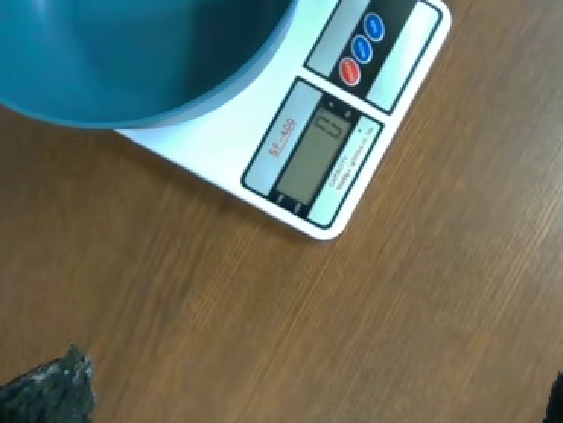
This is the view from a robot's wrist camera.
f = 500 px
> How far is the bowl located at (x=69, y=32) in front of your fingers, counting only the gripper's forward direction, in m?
0.201 m
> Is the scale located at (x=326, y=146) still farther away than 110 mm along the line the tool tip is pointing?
Yes
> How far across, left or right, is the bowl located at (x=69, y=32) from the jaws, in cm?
Left 13.5 cm
